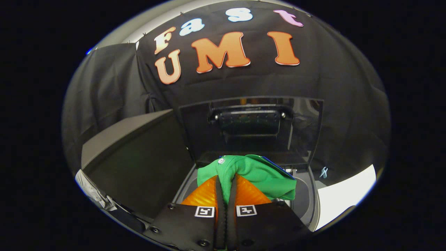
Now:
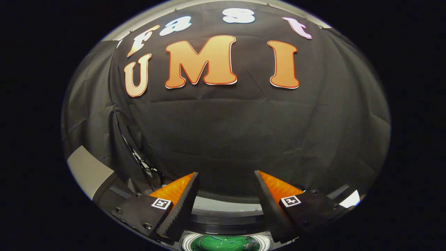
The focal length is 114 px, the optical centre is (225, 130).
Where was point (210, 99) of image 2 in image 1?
[233, 77]
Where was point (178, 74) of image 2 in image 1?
[206, 62]
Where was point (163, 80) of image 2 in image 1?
[194, 68]
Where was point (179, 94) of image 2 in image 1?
[208, 76]
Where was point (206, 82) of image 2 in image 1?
[228, 65]
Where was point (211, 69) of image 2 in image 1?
[230, 56]
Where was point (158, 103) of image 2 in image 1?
[191, 85]
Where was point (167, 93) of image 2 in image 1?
[198, 76]
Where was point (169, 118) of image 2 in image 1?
[202, 96]
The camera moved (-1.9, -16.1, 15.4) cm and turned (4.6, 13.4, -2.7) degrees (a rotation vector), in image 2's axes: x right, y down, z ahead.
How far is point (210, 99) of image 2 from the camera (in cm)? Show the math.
Same point in image 1: (233, 77)
Lens distortion: too large to triangulate
Estimated depth ≈ 51.6 cm
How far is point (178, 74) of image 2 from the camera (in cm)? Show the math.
Same point in image 1: (206, 62)
Lens distortion: too large to triangulate
Estimated depth ≈ 47.3 cm
